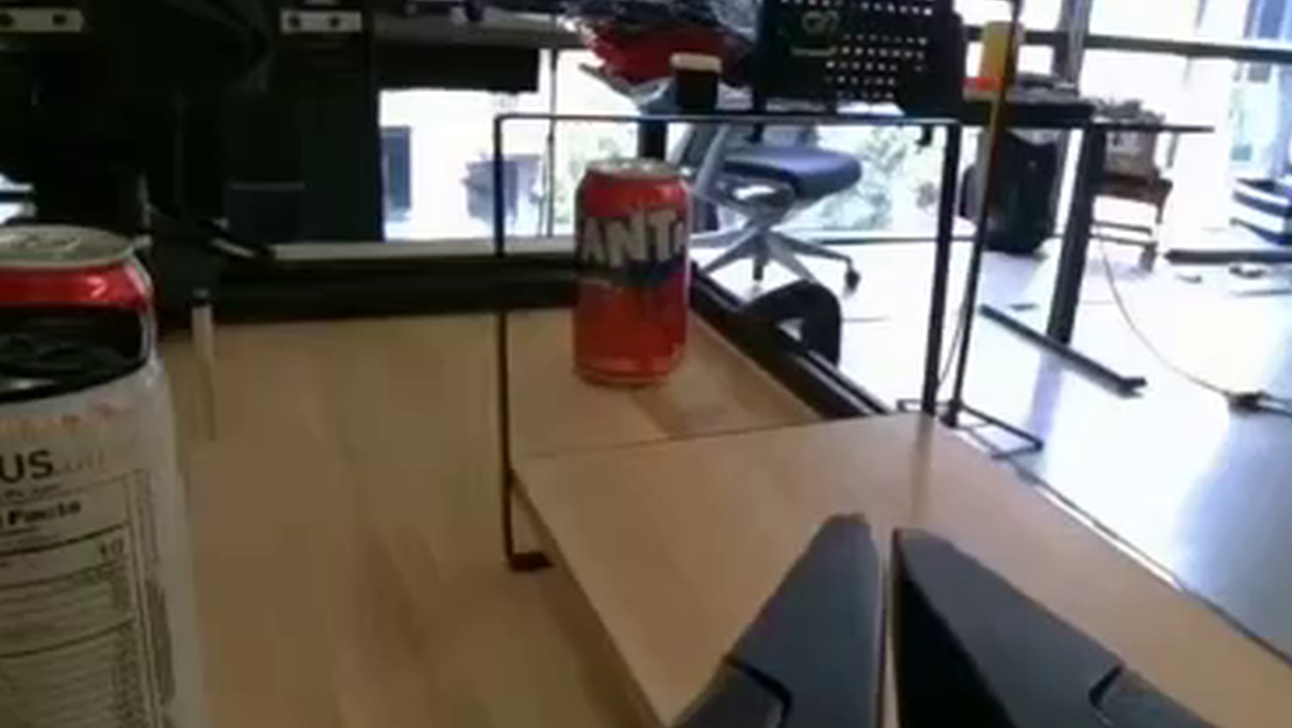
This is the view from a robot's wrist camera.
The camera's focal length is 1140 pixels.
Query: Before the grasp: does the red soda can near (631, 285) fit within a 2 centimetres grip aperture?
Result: No
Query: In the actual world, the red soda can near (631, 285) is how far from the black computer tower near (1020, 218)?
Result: Around 357.4 centimetres
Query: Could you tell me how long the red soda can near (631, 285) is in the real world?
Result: Around 12.4 centimetres
